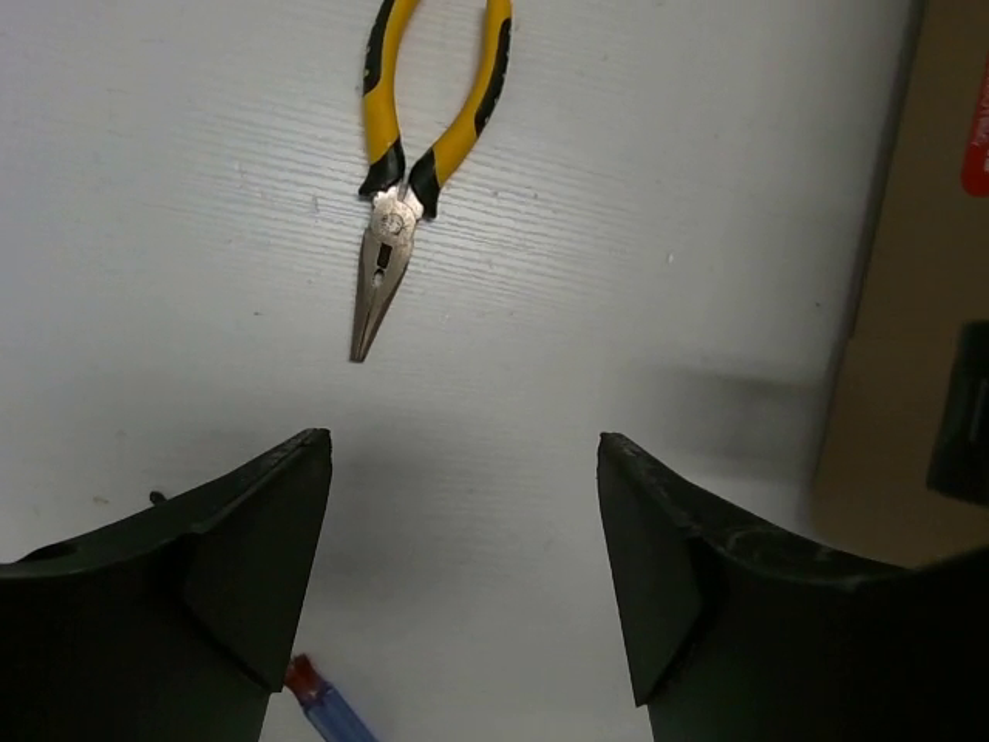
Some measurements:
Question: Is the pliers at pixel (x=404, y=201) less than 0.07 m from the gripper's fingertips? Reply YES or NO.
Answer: NO

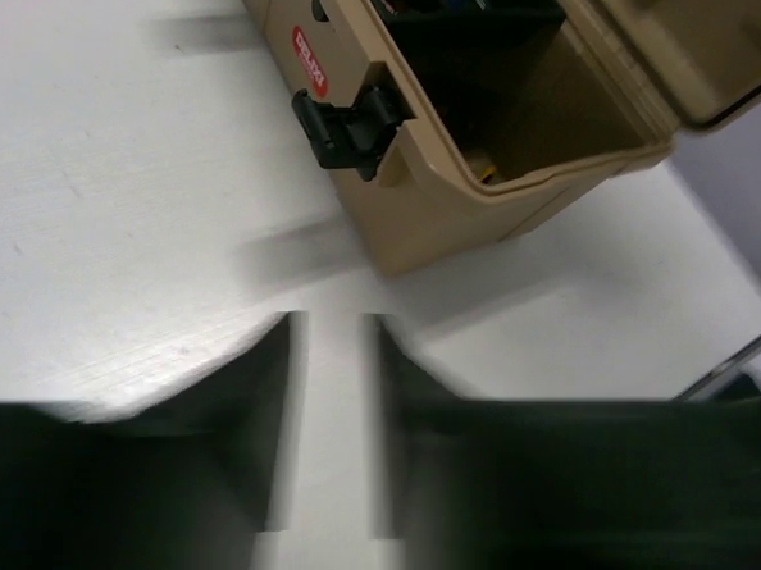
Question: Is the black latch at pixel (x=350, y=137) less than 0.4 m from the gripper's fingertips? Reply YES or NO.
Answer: YES

